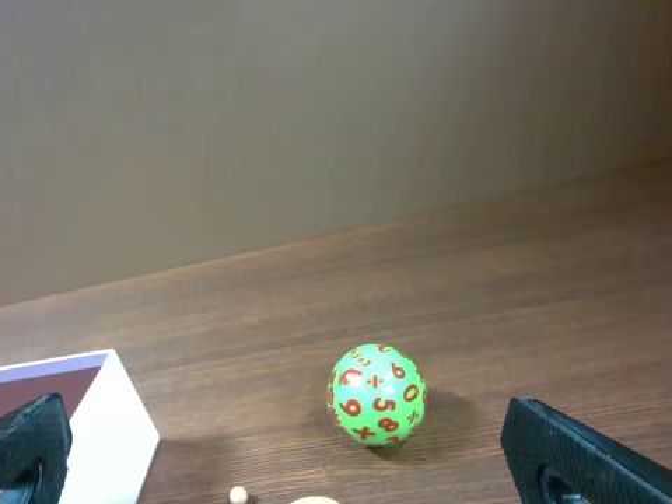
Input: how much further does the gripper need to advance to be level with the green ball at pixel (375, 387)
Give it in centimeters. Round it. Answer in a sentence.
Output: The gripper's remaining advance to be level with the green ball at pixel (375, 387) is 15 centimeters.
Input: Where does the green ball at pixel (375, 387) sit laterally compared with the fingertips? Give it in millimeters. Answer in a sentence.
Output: Lining my fingers up with the green ball at pixel (375, 387) takes a sideways move of 46 millimeters right.
